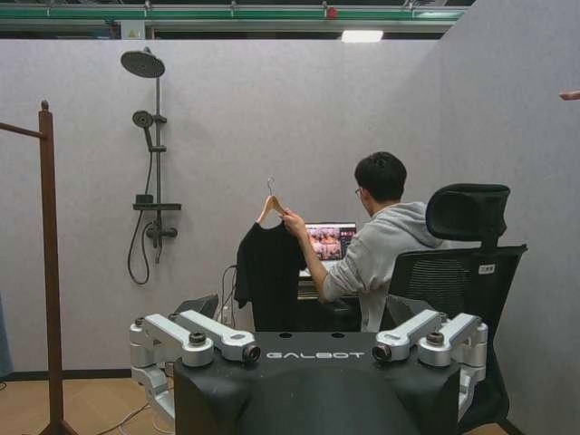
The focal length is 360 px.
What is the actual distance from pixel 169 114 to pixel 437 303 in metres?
1.958

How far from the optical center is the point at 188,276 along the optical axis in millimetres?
2314

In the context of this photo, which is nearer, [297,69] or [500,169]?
[500,169]

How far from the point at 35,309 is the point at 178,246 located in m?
1.015

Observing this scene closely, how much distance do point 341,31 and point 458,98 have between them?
1.859 metres

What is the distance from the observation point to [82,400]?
204.5cm

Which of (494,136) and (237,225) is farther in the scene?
(237,225)

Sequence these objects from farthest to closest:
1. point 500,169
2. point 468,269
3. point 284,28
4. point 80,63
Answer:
point 284,28 → point 80,63 → point 500,169 → point 468,269

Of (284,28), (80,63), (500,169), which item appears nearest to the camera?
(500,169)

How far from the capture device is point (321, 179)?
232.4 cm

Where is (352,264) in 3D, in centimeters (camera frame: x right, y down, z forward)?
(23.8, 15.7, 126.4)

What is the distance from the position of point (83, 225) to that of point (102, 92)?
86.6cm

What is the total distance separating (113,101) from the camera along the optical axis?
2.283 meters

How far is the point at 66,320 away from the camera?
7.539ft

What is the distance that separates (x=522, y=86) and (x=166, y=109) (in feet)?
6.453

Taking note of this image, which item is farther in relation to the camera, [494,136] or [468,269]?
[494,136]

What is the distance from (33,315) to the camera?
2292 millimetres

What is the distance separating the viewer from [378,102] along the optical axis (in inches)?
91.46

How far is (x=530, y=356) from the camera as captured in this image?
1511 mm

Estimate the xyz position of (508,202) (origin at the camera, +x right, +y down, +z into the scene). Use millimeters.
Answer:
(1039, -81, 1644)

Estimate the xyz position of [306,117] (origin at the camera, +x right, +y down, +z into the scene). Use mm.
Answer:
(136, -669, 2314)

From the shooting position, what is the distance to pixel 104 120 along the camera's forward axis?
2283 mm

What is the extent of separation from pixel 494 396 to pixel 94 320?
224.7cm
